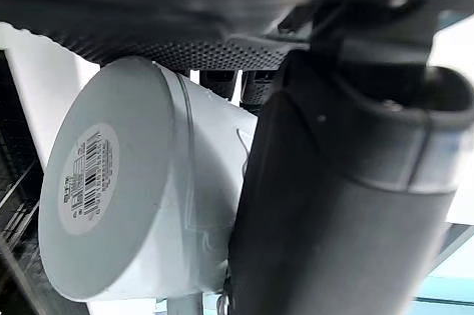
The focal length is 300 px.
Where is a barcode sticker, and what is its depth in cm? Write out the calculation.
Pixel: (90, 171)
Opposite edges: (76, 233), (102, 124)
Span in pixels = √((102 − 76)² + (233 − 124)²) = 112 px
True span ≈ 3.1 cm
Distance = focal length × true span / span in pixels = 300 × 3.1 / 112 = 8.3 cm
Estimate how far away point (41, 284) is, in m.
0.459
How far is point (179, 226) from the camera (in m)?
0.066
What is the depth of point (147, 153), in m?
0.069
